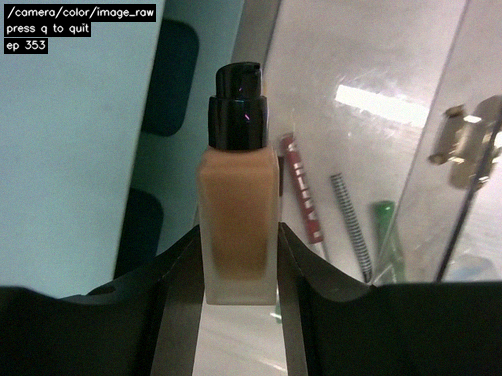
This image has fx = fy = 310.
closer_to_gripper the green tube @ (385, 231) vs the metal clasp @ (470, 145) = the green tube
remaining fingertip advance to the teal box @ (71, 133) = 0.9 inches
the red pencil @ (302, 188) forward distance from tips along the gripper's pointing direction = 3.4 inches
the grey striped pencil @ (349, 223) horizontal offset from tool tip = right: 3.4 inches
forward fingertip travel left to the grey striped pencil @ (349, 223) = 2.4 inches
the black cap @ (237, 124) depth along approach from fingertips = 0.6 inches
